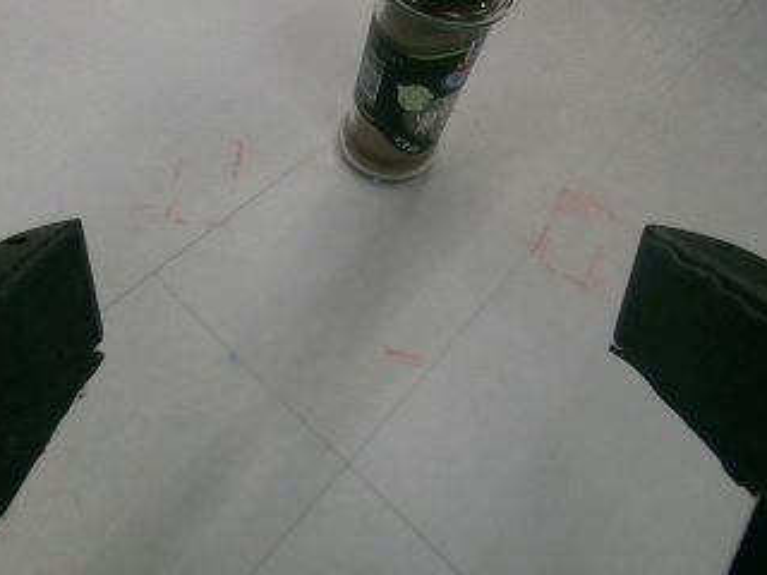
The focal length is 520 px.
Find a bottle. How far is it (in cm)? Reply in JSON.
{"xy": [425, 32], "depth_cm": 15.9}
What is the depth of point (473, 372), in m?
0.179
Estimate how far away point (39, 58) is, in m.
0.221
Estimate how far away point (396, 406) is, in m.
0.170
